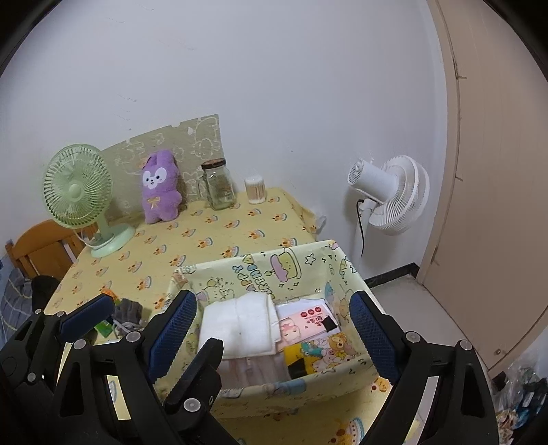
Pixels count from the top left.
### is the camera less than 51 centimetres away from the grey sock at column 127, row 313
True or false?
true

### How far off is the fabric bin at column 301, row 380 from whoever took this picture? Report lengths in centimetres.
about 11.4 centimetres

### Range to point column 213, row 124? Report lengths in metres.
about 0.583 metres

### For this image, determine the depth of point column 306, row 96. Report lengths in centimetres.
about 58.3 centimetres

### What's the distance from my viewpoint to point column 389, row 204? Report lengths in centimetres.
about 60.9 centimetres

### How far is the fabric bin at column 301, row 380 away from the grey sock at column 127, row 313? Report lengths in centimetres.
about 26.3 centimetres

